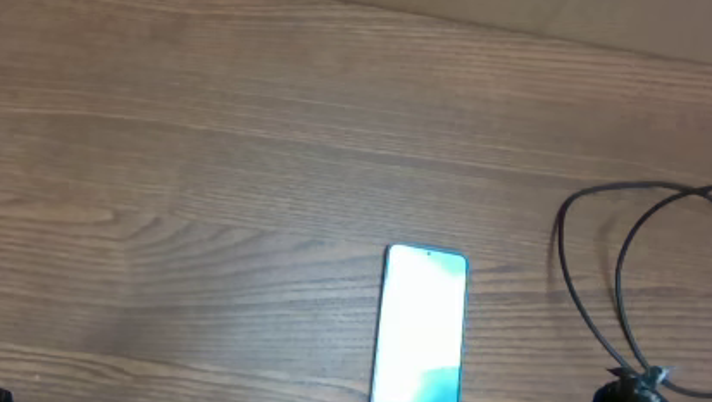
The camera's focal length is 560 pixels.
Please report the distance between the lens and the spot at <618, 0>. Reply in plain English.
From the viewpoint of this photo, the spot at <618, 0> is 58.1 centimeters away.
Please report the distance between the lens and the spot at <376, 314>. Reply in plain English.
From the viewpoint of this photo, the spot at <376, 314> is 49.6 centimeters away.
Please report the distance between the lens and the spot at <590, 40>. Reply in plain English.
From the viewpoint of this photo, the spot at <590, 40> is 63.9 centimeters away.
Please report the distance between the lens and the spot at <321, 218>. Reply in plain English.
From the viewpoint of this photo, the spot at <321, 218> is 51.3 centimeters away.
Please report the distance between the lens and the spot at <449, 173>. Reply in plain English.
From the viewpoint of this photo, the spot at <449, 173> is 55.5 centimeters away.
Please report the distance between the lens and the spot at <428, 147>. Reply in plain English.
From the viewpoint of this photo, the spot at <428, 147> is 55.9 centimeters away.
